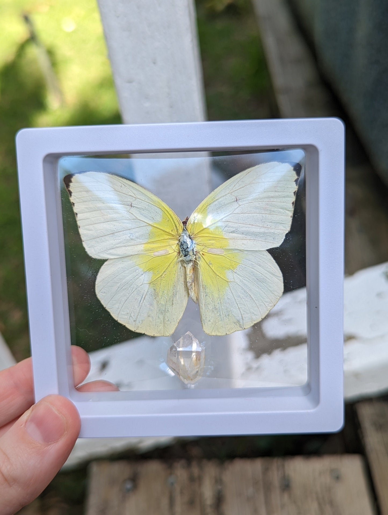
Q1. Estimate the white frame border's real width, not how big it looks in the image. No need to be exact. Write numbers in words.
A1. eleven centimetres

